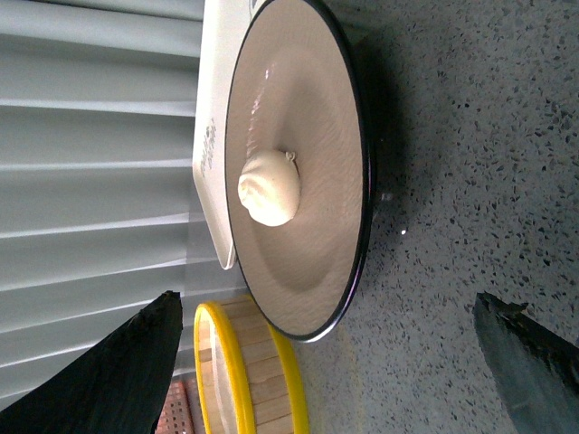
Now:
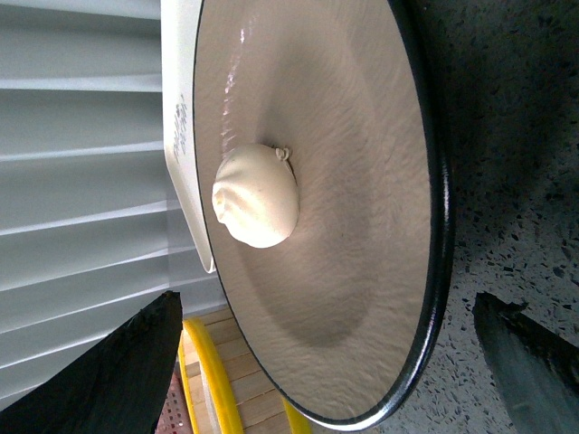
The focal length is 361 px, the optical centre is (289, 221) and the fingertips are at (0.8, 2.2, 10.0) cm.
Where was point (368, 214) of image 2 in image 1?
[343, 191]
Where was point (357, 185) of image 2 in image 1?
[337, 173]
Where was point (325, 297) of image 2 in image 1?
[315, 258]
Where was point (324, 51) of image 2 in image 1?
[319, 86]
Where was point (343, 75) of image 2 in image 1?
[330, 101]
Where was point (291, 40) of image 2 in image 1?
[300, 78]
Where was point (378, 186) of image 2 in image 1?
[349, 171]
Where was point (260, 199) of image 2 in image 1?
[273, 185]
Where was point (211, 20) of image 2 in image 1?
[245, 62]
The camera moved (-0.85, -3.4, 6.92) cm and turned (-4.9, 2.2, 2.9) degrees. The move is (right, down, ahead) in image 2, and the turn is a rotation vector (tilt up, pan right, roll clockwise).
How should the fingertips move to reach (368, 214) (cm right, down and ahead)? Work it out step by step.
Same point in image 1: (343, 191)
Lens distortion: small
Without the rotation = (343, 191) rotated by (4.9, -2.2, -2.9) degrees = (327, 157)
Shift in y = 157 - 214 = -57 px
Pixels from centre = 157 - 221 = -64 px
Depth = (focal length * move down - pixels from centre * move ahead) / shift = (361 * (-3.4) - (-64) * 6.92) / (-57) = (-1227.4 - (-442.88)) / (-57) = -784.52 / (-57) = 13.8 cm
Right of the camera = (x - centre x) * depth / focal length = (368 - 289) * 13.8 / 361 = 3.0 cm
Down from the camera = (y - centre y) * depth / focal length = (214 - 221) * 13.8 / 361 = -0.3 cm
Offset = (right, down, depth) - fingertips = (3.0, -0.3, 13.8) - (0.8, 2.2, 10.0) = (2.2, -2.5, 3.8) cm
Between the fingers? no
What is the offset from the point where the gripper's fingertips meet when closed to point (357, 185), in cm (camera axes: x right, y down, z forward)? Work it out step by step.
Same point in image 1: (337, 173)
Lens distortion: small
Without the rotation = (337, 173) rotated by (4.9, -2.2, -2.9) degrees = (320, 139)
Shift in y = 139 - 185 = -46 px
Pixels from centre = 139 - 221 = -82 px
Depth = (focal length * move down - pixels from centre * move ahead) / shift = (361 * (-3.4) - (-82) * 6.92) / (-46) = (-1227.4 - (-567.44)) / (-46) = -659.96 / (-46) = 14.3 cm
Right of the camera = (x - centre x) * depth / focal length = (357 - 289) * 14.3 / 361 = 2.7 cm
Down from the camera = (y - centre y) * depth / focal length = (185 - 221) * 14.3 / 361 = -1.4 cm
Offset = (right, down, depth) - fingertips = (2.7, -1.4, 14.3) - (0.8, 2.2, 10.0) = (1.9, -3.6, 4.3) cm
Between the fingers? no
